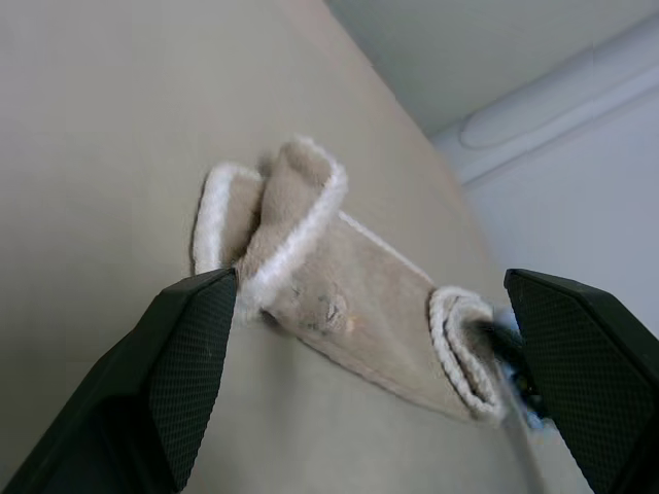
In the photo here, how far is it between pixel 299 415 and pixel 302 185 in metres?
0.10

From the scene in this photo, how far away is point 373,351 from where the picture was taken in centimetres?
23.8

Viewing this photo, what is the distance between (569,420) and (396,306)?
0.22 m

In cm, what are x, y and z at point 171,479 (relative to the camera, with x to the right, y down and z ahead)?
(-2.6, 3.8, 6.6)

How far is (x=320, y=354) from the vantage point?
8.09 inches

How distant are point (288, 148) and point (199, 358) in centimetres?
14.8

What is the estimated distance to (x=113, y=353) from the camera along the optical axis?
0.209 feet

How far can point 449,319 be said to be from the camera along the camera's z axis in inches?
13.76

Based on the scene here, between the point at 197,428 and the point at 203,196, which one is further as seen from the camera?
the point at 203,196

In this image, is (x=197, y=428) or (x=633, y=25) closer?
(x=197, y=428)

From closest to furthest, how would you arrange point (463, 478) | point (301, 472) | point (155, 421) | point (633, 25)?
point (155, 421) → point (301, 472) → point (463, 478) → point (633, 25)

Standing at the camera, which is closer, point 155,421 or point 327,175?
point 155,421

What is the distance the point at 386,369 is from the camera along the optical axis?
241mm

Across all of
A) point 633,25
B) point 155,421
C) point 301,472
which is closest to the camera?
point 155,421

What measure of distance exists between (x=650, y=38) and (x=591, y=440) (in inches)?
46.08

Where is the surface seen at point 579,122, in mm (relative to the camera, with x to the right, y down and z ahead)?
(621, -316, 994)

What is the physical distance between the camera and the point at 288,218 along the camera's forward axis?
0.571 ft

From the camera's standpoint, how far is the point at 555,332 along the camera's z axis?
82 mm

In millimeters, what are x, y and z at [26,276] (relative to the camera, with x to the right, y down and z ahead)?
(-84, 7, 111)

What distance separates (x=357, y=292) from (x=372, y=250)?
0.210ft

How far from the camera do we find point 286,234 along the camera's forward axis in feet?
0.55

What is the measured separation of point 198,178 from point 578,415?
16.6 centimetres

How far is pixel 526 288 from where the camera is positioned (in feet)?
0.31
